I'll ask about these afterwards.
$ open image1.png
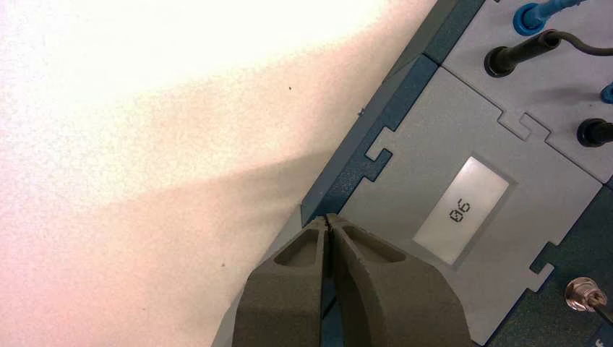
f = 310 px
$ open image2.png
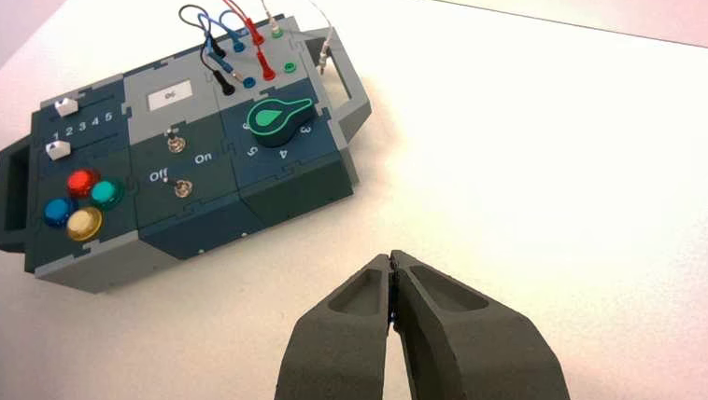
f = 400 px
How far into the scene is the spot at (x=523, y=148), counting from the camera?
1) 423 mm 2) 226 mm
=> 1
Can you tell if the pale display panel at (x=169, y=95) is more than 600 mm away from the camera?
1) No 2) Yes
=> 1
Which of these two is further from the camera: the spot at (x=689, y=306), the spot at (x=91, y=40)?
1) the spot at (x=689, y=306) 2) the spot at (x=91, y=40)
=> 2
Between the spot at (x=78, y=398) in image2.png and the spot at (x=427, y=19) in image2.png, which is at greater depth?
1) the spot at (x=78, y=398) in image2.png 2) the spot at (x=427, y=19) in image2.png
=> 2
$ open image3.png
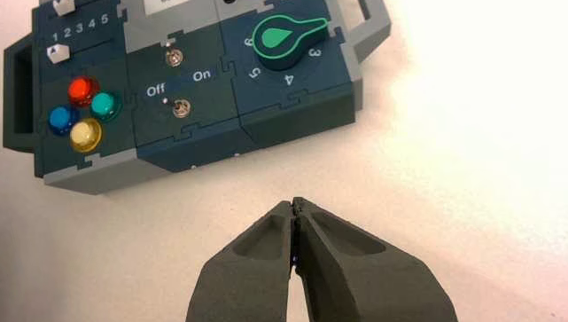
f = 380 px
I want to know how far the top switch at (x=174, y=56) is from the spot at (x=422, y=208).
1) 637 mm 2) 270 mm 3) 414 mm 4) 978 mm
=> 2
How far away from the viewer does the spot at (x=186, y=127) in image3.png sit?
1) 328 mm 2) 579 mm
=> 1
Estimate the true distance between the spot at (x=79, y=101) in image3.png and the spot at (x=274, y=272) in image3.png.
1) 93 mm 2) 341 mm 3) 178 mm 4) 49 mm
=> 2
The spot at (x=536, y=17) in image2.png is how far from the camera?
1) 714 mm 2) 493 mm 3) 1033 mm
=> 2
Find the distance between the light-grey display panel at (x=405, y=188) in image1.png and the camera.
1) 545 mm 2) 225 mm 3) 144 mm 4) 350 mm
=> 3
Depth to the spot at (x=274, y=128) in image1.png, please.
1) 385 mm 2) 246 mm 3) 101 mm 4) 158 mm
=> 4
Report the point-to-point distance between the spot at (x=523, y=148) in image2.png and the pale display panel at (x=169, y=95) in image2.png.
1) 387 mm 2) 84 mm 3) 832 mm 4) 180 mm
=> 1
